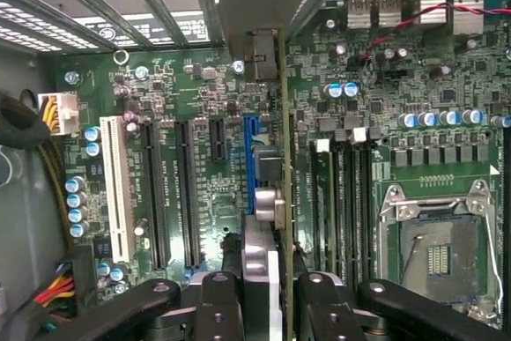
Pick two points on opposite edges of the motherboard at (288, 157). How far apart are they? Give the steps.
Real size ~ 27.6 cm
Endpoints: (63, 144), (503, 171)
Apparent size = sqrt((503 - 63)**2 + (171 - 144)**2) = 441 px
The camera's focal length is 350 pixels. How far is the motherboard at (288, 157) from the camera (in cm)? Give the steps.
Depth = focal length * real size / apparent size = 350 * 27.6 / 441 = 21.9 cm
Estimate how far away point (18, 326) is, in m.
0.158
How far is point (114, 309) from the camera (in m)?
0.087
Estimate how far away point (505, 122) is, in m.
0.208
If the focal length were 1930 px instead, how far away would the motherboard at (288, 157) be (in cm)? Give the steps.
Depth = focal length * real size / apparent size = 1930 * 27.6 / 441 = 120.8 cm
